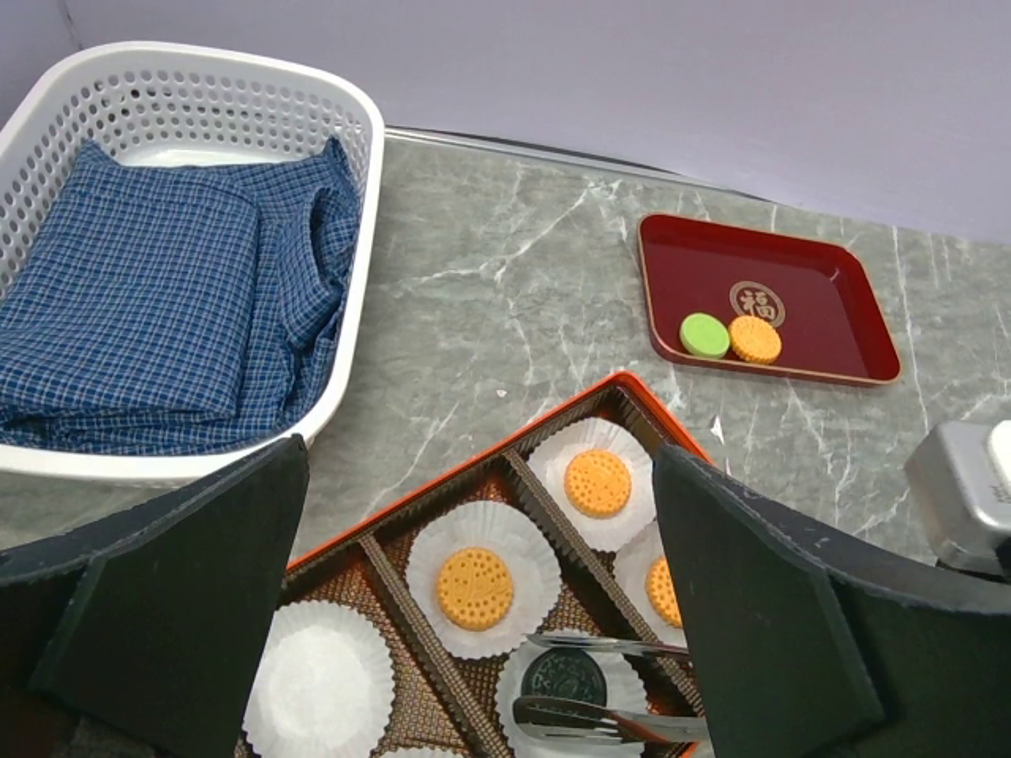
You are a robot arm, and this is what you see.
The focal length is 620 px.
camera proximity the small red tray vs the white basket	the white basket
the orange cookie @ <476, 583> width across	4.7 centimetres
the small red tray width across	23.2 centimetres
